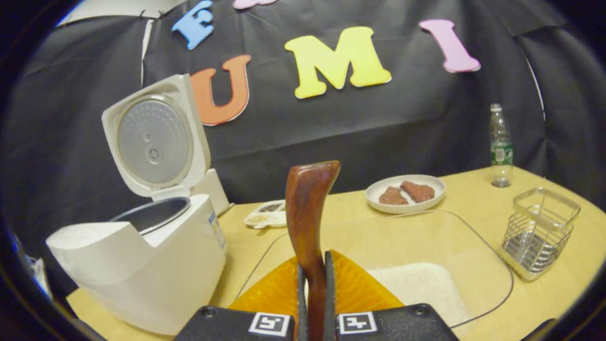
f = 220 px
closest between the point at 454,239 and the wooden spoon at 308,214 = the wooden spoon at 308,214
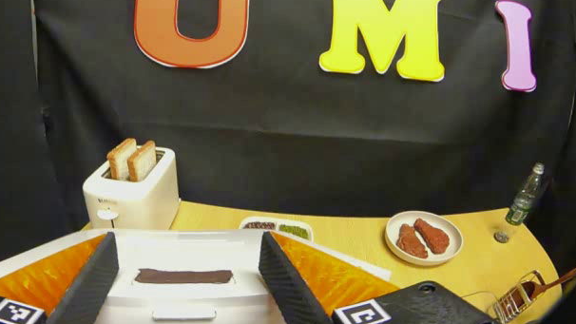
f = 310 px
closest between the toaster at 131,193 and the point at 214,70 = the toaster at 131,193
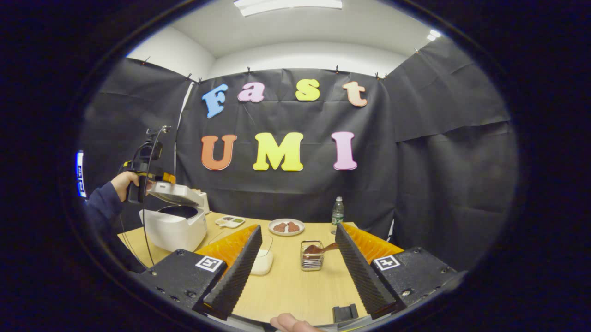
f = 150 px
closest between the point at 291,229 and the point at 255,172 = the point at 291,229
